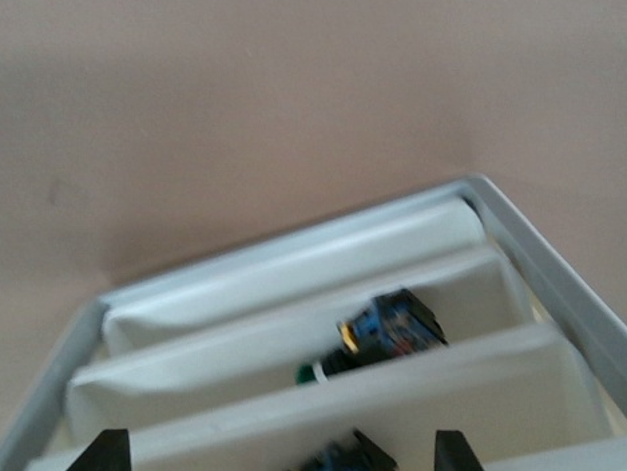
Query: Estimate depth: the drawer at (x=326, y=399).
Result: Roughly 21.7 cm
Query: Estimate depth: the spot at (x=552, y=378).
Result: Roughly 20.7 cm
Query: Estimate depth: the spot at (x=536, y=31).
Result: Roughly 29.8 cm
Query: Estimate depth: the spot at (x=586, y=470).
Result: Roughly 15.2 cm
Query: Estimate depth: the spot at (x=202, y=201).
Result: Roughly 34.4 cm
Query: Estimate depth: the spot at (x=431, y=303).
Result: Roughly 27.1 cm
